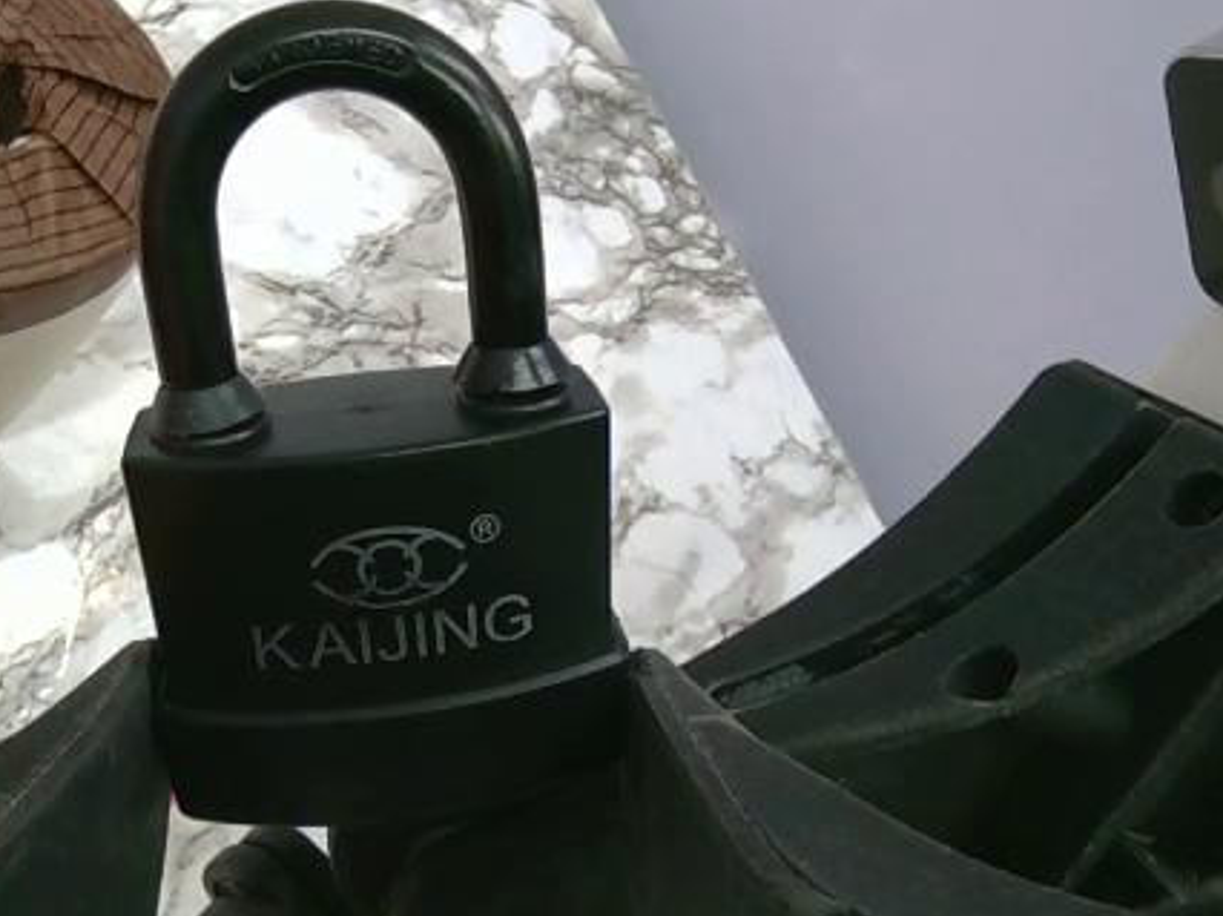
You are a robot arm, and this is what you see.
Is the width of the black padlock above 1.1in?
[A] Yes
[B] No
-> [A]
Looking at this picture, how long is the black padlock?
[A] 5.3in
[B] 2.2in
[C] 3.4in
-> [C]
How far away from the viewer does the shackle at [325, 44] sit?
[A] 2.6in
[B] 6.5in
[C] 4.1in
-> [C]
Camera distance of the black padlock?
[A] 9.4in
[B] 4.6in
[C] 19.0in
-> [B]
